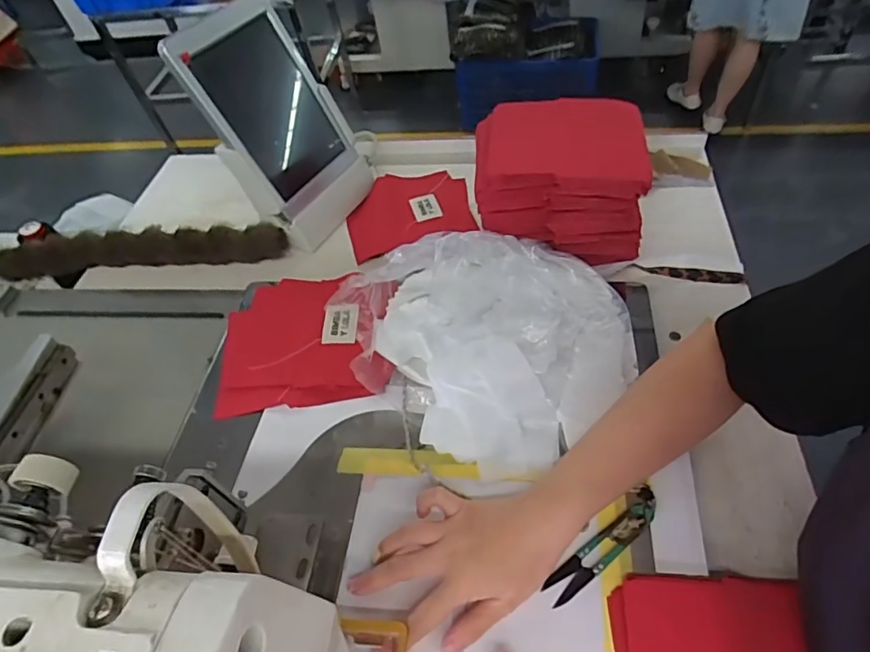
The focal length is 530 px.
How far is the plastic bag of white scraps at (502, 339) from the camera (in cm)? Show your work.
Endpoints: (392, 250), (583, 435)
Real span ≈ 24.3 cm
Apparent span = √((583 - 392)² + (435 - 250)²) = 266 px
Distance = focal length · real span / apparent span = 530 · 24.3 / 266 = 48.4 cm
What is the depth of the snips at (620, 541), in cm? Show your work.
Endpoints: (655, 497), (553, 605)
Real span ≈ 11.6 cm
Apparent span = √((655 - 553)² + (605 - 497)²) = 149 px
Distance = focal length · real span / apparent span = 530 · 11.6 / 149 = 41.3 cm
